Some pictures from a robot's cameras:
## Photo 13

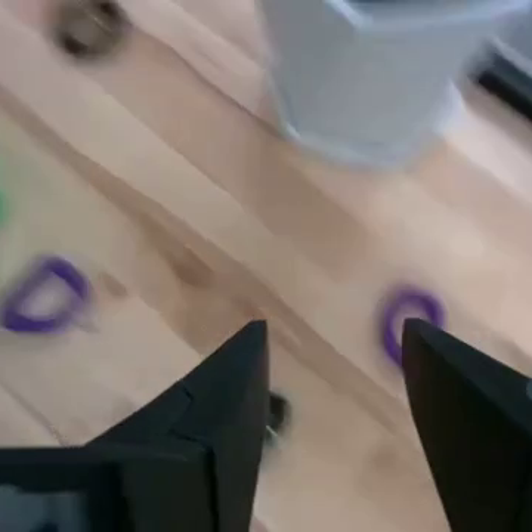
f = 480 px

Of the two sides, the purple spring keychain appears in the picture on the left.
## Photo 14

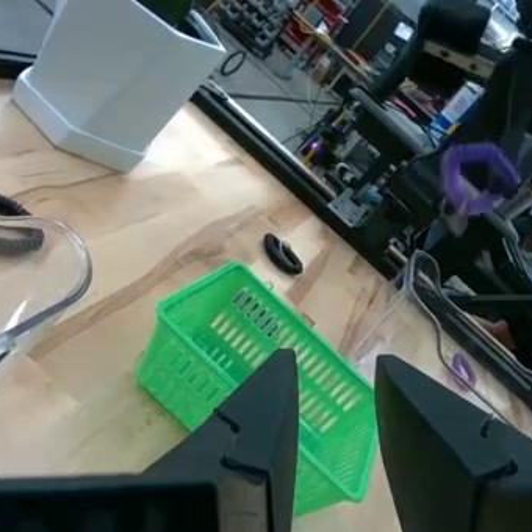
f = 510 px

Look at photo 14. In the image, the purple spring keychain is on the right.
